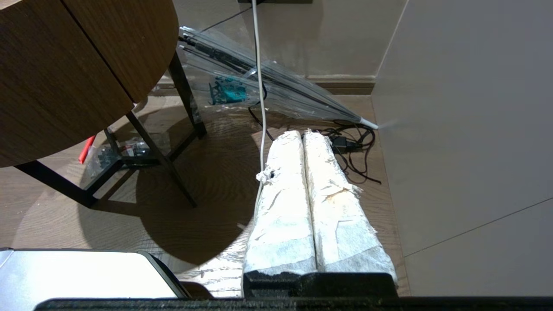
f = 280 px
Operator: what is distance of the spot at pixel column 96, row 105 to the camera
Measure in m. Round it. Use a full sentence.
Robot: The spot at pixel column 96, row 105 sits 0.31 metres from the camera.
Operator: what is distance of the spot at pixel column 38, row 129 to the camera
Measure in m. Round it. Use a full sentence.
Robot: The spot at pixel column 38, row 129 sits 0.29 metres from the camera.
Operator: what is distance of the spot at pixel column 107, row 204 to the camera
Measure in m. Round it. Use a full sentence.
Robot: The spot at pixel column 107, row 204 sits 0.73 metres from the camera.
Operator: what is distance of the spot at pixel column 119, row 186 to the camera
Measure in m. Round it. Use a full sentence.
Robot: The spot at pixel column 119, row 186 sits 0.76 metres from the camera.
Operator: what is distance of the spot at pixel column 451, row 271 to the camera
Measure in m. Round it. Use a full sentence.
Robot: The spot at pixel column 451, row 271 sits 0.47 metres from the camera.
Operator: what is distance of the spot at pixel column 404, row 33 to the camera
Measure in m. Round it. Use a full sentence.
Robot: The spot at pixel column 404, row 33 sits 0.63 metres from the camera.
